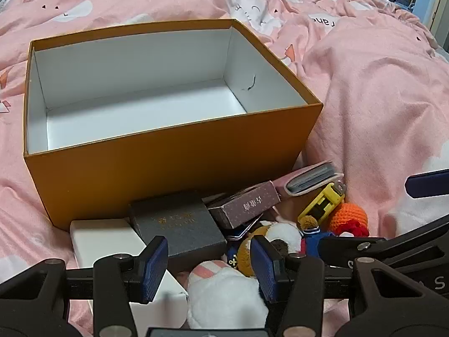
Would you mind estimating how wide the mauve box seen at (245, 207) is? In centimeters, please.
Somewhere near 2.8 centimeters.
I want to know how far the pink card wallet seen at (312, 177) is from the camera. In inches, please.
About 11.5 inches.
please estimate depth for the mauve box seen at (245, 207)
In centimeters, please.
It's about 28.1 centimeters away.
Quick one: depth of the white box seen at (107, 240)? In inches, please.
10.2 inches.
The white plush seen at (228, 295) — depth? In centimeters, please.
Roughly 21.9 centimeters from the viewpoint.
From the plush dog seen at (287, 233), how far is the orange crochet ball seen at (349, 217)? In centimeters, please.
About 6.8 centimeters.
